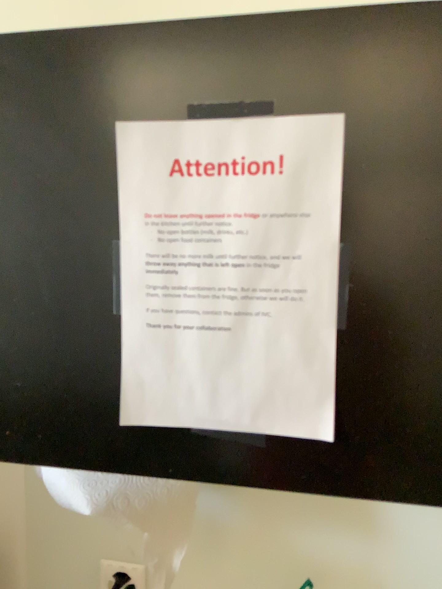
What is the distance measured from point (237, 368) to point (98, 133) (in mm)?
266

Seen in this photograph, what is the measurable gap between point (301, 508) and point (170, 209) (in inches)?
24.2

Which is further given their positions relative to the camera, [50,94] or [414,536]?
[414,536]

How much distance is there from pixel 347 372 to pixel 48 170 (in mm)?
353

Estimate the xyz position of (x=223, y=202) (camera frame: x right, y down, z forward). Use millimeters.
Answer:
(3, -81, 457)

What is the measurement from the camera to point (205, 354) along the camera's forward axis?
476 mm

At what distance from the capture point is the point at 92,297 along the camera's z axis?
49 centimetres

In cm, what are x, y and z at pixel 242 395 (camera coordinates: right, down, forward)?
(2, 11, 47)

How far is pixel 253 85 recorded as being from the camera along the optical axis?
44cm

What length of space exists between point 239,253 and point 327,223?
9cm

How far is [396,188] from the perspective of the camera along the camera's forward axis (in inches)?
16.7

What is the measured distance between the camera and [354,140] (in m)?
0.43

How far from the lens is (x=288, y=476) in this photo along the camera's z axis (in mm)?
473

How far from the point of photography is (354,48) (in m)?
0.42

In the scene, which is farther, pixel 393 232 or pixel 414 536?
pixel 414 536

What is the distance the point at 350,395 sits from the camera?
45cm

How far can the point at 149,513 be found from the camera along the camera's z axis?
27.3 inches

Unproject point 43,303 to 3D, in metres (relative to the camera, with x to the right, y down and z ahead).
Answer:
(-0.18, 0.02, 0.50)

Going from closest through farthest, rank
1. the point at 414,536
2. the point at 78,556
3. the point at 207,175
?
the point at 207,175, the point at 414,536, the point at 78,556

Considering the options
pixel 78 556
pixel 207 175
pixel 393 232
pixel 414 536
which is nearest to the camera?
pixel 393 232

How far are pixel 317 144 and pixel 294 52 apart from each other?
8cm

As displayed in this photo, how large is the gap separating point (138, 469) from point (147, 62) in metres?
0.41

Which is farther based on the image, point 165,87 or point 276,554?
point 276,554
